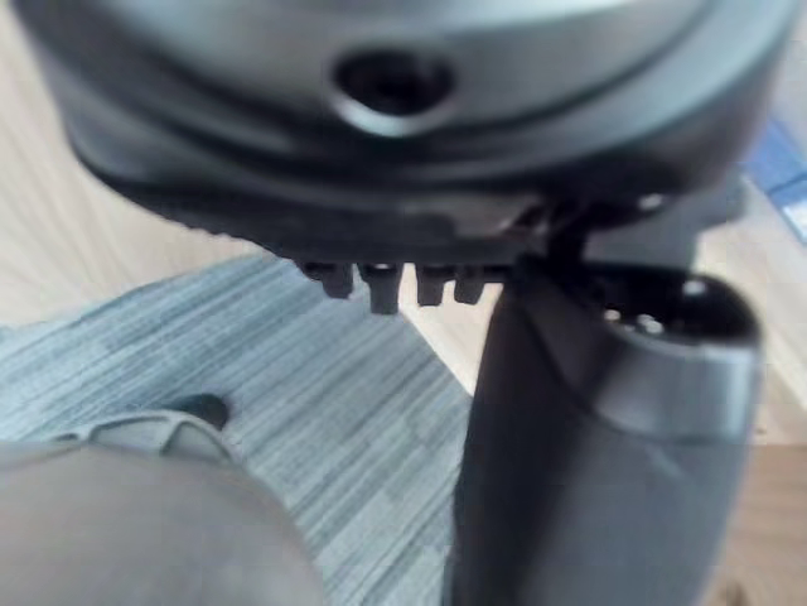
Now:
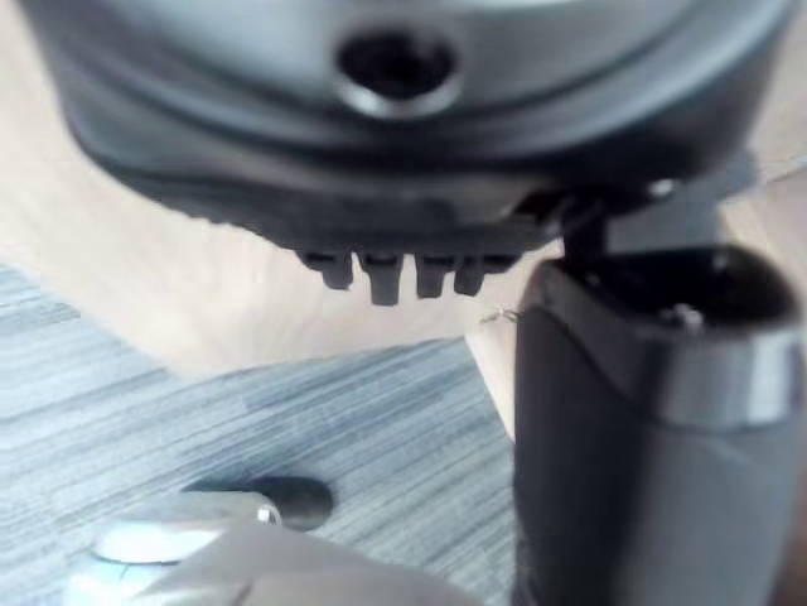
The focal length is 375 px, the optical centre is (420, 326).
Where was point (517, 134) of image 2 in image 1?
moved
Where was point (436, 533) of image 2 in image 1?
[351, 417]
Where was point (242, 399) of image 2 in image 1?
[98, 342]
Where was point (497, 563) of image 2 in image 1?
[417, 428]
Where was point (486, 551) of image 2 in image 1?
[403, 420]
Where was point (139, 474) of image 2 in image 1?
[5, 438]
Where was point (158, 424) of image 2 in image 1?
[10, 386]
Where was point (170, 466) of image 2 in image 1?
[38, 423]
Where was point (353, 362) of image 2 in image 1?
[219, 280]
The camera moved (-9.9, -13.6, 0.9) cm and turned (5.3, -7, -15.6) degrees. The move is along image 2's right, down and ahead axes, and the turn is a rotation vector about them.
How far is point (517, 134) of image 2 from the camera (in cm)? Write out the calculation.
Same point in image 1: it moved, so can't triangulate
Depth ~ 4.0 cm
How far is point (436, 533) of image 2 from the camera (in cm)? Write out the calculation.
Same point in image 1: (351, 417)
Lens distortion: small
With the camera's turn undone = (351, 417) rotated by (-5.3, 7, 15.6) degrees = (369, 436)
Disparity in y = 436 - 533 = -97 px
Pixels from centre = 436 - 326 = 110 px
Depth = (focal length * move down - pixels from centre * move ahead) / disparity = (375 * (-13.6) - 110 * 0.9) / (-97) = (-5100 - 99) / (-97) = -5199 / (-97) = 53.6 cm
